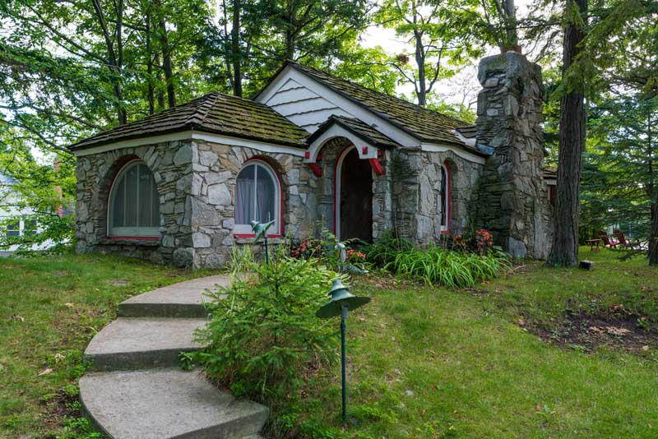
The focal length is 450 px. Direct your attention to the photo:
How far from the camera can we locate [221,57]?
1538 centimetres

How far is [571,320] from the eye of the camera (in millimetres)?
5895

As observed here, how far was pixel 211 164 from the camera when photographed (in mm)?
8117

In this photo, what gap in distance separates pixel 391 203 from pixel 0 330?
6.62m

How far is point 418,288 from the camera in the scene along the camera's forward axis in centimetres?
688

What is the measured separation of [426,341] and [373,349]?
707 mm

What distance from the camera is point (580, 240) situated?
1731cm

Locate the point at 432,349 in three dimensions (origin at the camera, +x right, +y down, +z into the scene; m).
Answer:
(1.07, 1.35, 4.69)

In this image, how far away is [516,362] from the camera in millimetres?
4461

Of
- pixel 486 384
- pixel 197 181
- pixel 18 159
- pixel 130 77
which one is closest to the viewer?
pixel 486 384

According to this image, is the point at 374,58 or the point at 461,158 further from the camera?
the point at 374,58

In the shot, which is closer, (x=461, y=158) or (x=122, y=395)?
(x=122, y=395)

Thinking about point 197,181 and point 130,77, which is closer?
point 197,181

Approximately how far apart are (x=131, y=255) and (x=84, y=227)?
170 cm

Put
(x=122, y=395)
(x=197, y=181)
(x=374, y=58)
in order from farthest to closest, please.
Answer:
(x=374, y=58) → (x=197, y=181) → (x=122, y=395)

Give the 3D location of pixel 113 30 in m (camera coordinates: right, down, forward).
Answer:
(-7.65, -6.72, 16.03)

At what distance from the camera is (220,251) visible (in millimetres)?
8180

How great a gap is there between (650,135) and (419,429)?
1004cm

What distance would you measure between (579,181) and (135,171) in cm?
904

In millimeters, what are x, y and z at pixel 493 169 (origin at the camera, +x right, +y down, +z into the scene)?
(3995, -1206, 10961)

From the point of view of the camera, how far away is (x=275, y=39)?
1767 cm

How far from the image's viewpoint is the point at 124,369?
3873mm

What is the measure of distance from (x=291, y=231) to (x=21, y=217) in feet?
36.4
